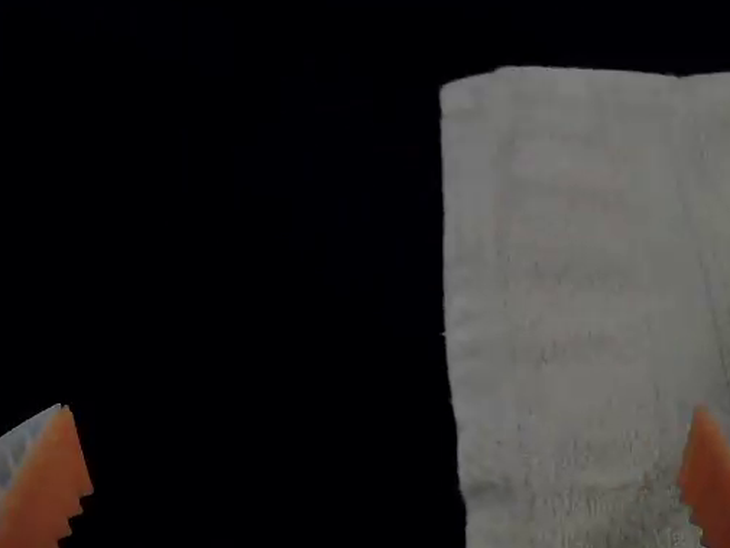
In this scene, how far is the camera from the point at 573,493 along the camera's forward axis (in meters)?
0.213

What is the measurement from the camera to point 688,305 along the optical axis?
23.2 cm

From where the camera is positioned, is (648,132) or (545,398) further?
(648,132)

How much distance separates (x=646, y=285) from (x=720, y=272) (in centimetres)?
2.7

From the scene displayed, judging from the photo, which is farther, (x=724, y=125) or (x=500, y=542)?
(x=724, y=125)

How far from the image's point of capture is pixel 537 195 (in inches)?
10.05

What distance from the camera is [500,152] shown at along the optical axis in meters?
0.264

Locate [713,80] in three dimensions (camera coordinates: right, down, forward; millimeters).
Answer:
(131, -75, 268)

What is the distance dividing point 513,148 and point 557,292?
55 mm

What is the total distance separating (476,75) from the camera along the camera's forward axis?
28.0cm

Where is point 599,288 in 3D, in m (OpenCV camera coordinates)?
(0.072, 0.004, 0.238)

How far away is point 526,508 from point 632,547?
1.32 inches

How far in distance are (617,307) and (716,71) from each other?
112 millimetres

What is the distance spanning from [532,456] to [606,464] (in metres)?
0.022

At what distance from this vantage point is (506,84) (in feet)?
0.906

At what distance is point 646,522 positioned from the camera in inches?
8.12

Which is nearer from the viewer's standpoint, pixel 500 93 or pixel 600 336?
pixel 600 336

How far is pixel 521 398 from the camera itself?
0.743ft

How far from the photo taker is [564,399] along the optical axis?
0.736 ft

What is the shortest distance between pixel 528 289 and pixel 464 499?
0.221 ft

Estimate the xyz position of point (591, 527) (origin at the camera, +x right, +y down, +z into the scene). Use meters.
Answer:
(0.064, 0.071, 0.208)
